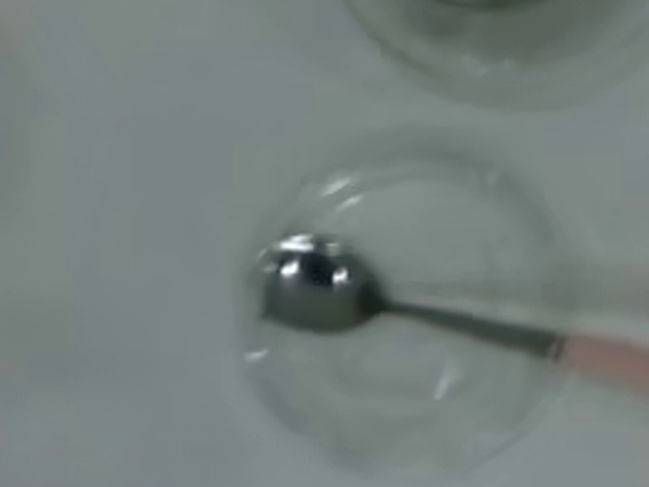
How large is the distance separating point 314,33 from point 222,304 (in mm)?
82

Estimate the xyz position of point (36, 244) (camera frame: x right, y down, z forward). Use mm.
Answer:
(-83, 0, 433)

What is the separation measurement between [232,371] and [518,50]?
0.385ft

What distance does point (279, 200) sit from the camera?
420 millimetres

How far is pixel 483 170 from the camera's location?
410 mm

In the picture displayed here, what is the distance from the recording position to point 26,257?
0.43 meters

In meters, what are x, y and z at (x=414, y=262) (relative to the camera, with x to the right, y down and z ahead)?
(0.024, 0.005, 0.408)

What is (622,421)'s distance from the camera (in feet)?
1.27

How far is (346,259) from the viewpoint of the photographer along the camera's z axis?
41.0cm

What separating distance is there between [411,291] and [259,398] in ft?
0.17

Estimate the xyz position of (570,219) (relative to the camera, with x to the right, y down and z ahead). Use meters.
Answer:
(0.065, -0.006, 0.402)

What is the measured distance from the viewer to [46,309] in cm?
42.8

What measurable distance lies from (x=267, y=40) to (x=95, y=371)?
106 mm

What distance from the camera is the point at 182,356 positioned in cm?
41.6

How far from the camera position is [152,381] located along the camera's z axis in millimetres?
417

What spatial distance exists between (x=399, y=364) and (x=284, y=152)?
0.225 feet

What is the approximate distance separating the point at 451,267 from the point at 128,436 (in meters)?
0.10

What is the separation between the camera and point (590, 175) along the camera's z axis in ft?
1.32
